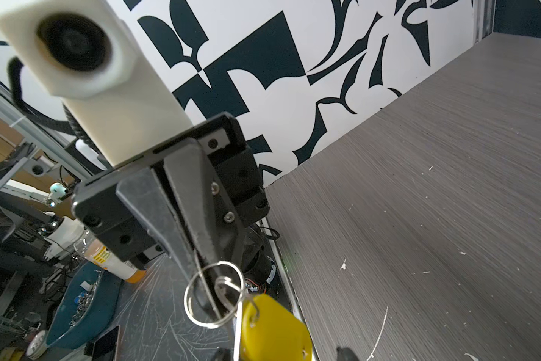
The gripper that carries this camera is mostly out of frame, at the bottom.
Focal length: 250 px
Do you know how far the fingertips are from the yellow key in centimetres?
0.9 centimetres

